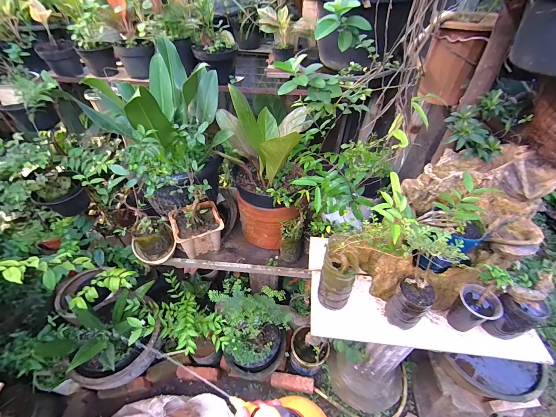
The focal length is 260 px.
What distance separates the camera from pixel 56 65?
1293mm

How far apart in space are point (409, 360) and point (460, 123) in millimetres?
1198

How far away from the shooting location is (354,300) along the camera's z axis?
749 mm

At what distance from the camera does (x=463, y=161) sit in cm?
63.9

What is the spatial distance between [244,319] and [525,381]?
1.015 m

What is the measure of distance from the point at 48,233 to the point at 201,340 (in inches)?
31.95

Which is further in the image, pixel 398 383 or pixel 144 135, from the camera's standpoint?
pixel 398 383

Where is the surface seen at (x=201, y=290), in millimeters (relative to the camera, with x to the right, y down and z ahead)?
(-407, 435, 1381)

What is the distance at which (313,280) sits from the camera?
0.800 meters

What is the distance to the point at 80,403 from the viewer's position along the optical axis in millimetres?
1166

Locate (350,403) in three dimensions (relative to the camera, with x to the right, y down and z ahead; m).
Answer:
(0.330, 0.888, 1.182)

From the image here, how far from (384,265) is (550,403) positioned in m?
1.279

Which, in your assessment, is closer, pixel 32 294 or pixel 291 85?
pixel 291 85

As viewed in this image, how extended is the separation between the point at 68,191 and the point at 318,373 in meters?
1.362

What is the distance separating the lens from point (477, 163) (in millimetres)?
638

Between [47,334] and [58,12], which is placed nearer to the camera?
[47,334]

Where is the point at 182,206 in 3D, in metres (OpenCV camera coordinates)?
(-0.379, -0.010, 1.032)

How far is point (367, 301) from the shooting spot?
0.747 meters

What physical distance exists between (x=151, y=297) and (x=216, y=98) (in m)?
0.920

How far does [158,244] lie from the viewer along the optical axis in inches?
37.91

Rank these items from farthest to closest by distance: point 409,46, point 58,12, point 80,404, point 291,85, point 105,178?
point 58,12, point 80,404, point 105,178, point 409,46, point 291,85

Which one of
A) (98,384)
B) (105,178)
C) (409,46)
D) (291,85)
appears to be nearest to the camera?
(291,85)

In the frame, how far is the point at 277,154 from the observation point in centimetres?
85.4
